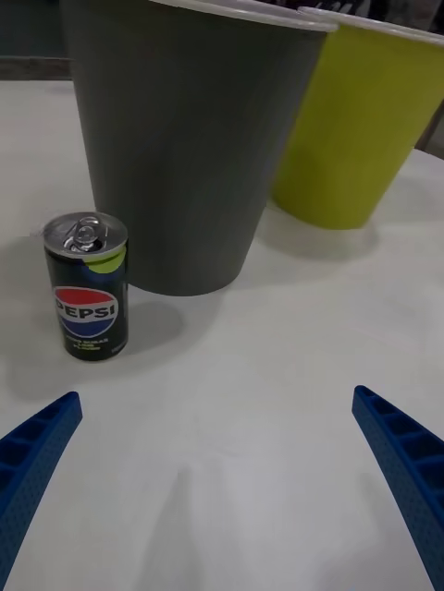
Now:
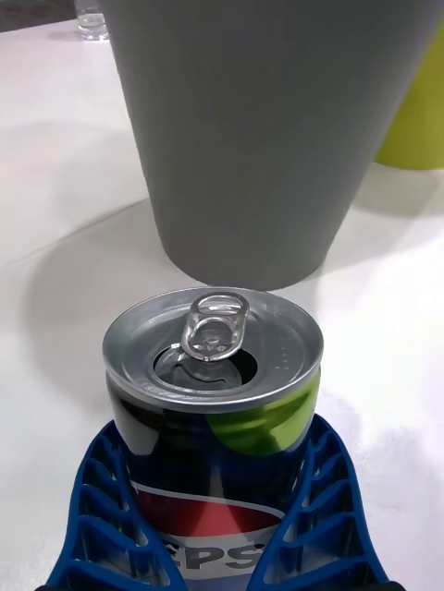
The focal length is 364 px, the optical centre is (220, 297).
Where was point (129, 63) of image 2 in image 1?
[83, 105]
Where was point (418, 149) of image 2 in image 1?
[329, 212]
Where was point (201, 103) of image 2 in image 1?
[126, 137]
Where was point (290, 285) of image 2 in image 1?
[201, 295]
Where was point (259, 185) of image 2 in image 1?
[168, 202]
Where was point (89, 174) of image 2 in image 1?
[56, 194]
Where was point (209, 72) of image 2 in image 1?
[131, 117]
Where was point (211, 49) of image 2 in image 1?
[132, 102]
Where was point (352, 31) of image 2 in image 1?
[221, 105]
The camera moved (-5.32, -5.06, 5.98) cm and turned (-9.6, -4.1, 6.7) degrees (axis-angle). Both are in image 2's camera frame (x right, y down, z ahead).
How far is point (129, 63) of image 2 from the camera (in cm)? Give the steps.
Match in image 1: (83, 105)
Lens distortion: small
Corrected for the turn = (83, 105) rotated by (9.6, 4.1, -6.7) degrees = (73, 44)
Shift in x = 73 - 129 = -56 px
Pixels from centre = 73 - 220 = -147 px
Depth = (focal length × move right - pixels from centre × move ahead) / shift = (364 × (-5.32) - (-147) × 5.98) / (-56) = (-1936.48 - (-879.06)) / (-56) = -1057.42 / (-56) = 18.9 cm
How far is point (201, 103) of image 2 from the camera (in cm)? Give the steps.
Match in image 1: (126, 137)
Lens distortion: small
Corrected for the turn = (126, 137) rotated by (9.6, 4.1, -6.7) degrees = (123, 74)
Shift in x = 123 - 201 = -78 px
Pixels from centre = 123 - 220 = -97 px
Depth = (focal length × move right - pixels from centre × move ahead) / shift = (364 × (-5.32) - (-97) × 5.98) / (-78) = (-1936.48 - (-580.06)) / (-78) = -1356.42 / (-78) = 17.4 cm
